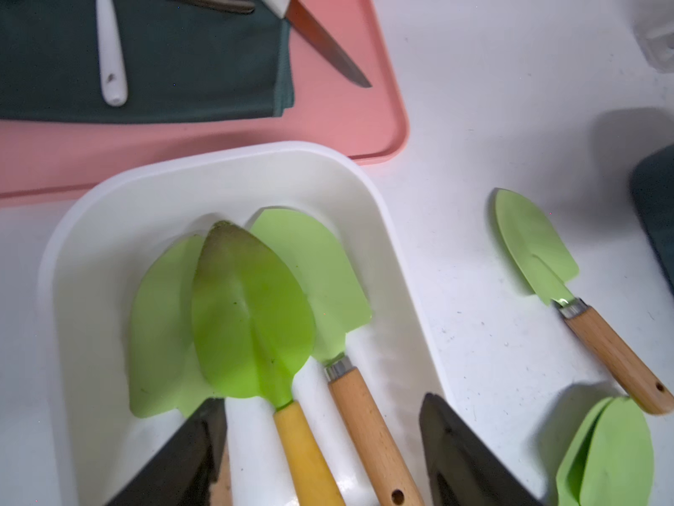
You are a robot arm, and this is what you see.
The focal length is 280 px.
Prompt: Quick sanity check: point (4, 292) more than 10 in out from the camera? (Y/N)
Response: N

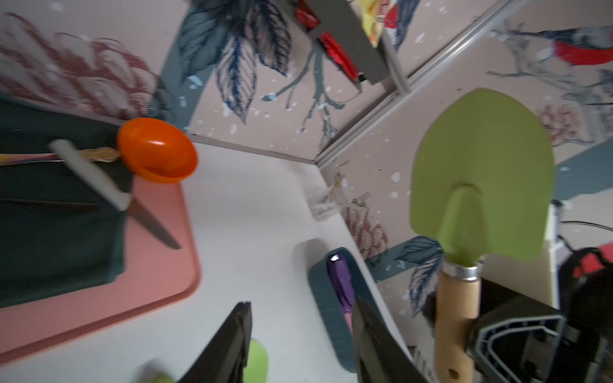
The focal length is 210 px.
Prompt: Quick sanity check: point (67, 136) more than 8.1 in out from the camera? (Y/N)
Response: Y

